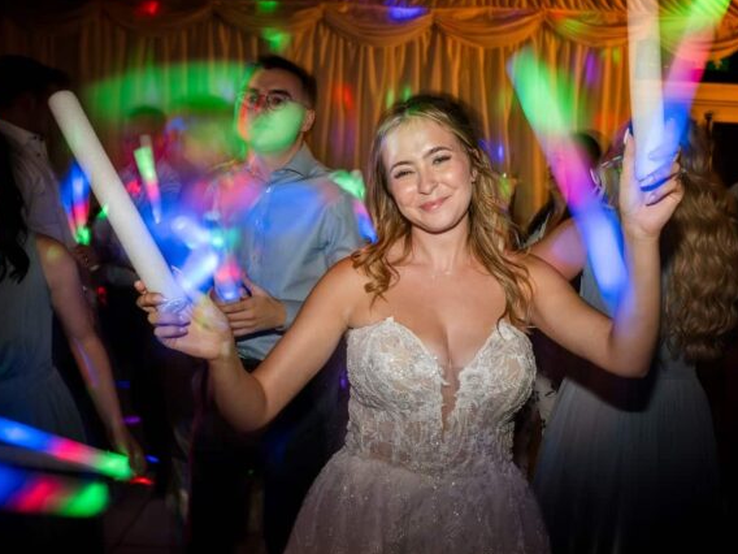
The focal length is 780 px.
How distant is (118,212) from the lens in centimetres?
107

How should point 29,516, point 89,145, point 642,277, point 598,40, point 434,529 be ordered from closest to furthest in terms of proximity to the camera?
1. point 89,145
2. point 642,277
3. point 434,529
4. point 29,516
5. point 598,40

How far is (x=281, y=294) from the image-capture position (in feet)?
9.05

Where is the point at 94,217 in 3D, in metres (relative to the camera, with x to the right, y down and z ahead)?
(-1.80, -0.40, 5.25)

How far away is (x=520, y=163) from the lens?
678cm

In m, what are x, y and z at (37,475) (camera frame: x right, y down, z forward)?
(-0.92, 0.55, 2.30)

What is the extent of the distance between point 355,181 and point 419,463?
4160 millimetres

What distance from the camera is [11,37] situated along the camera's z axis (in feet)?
20.6

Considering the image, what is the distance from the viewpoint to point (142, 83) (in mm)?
6525

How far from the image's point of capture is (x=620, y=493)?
257cm

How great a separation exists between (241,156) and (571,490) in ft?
5.86

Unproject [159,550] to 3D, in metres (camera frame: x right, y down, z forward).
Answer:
(-0.90, 1.17, 3.54)

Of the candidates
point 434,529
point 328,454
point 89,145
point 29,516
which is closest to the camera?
point 89,145

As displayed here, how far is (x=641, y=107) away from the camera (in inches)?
41.1

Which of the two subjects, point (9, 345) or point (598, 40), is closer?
point (9, 345)

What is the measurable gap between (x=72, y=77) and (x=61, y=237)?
3.45m

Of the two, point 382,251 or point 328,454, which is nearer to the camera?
point 382,251

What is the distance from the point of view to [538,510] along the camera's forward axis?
187 cm

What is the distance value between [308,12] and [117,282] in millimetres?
3510

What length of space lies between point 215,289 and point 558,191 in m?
2.18

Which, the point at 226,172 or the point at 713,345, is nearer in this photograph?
the point at 713,345

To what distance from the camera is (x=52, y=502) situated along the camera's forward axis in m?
2.30

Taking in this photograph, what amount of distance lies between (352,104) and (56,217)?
3.50 m
